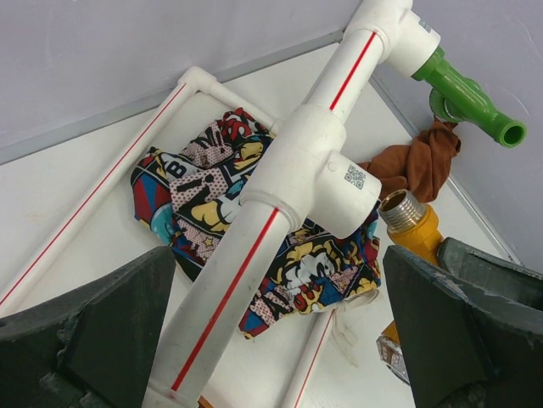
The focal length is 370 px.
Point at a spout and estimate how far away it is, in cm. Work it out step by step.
Position in the image: (461, 104)
Edge pixels: (422, 66), (509, 147)
Size in pixels = √((509 - 422)² + (147 - 66)²) = 119 px
True size ≈ 8.7 cm
Distance from the camera = focal length × true size / size in pixels = 370 × 8.7 / 119 = 27.1 cm
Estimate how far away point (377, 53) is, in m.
0.231
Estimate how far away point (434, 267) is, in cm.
11.6
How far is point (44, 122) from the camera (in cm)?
52.3
